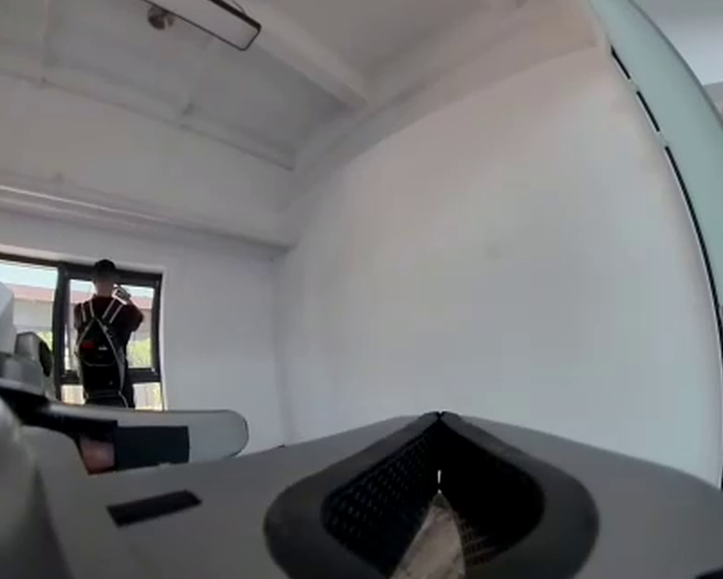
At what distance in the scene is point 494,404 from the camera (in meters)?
1.183

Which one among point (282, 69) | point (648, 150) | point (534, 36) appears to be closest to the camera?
point (648, 150)

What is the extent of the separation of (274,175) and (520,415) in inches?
121.52

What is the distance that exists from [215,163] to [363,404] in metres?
2.516

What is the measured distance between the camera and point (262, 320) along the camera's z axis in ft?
9.017

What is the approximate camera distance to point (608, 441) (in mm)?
770

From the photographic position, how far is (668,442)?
572mm

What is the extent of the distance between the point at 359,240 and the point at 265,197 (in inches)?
57.14

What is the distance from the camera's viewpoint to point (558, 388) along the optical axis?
964 millimetres

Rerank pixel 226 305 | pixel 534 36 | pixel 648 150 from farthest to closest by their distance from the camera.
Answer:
pixel 226 305, pixel 534 36, pixel 648 150

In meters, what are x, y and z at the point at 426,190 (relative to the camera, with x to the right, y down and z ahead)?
(0.368, -0.598, 1.542)

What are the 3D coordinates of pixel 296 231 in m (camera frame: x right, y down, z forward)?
(-0.611, -0.525, 2.573)

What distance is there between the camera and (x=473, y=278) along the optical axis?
4.264ft

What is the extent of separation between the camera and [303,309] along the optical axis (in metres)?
2.389

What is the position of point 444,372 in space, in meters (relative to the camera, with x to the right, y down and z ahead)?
(0.432, 0.458, 1.400)

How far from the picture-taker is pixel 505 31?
4.129 feet

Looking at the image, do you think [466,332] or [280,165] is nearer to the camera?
[466,332]

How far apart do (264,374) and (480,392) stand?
6.889ft

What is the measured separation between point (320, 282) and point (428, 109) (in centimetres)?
151.8

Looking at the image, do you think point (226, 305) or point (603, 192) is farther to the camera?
point (226, 305)

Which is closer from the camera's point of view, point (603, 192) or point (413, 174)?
point (603, 192)

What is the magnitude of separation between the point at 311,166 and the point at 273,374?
2.059 m

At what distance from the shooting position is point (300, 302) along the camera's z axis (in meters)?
2.440
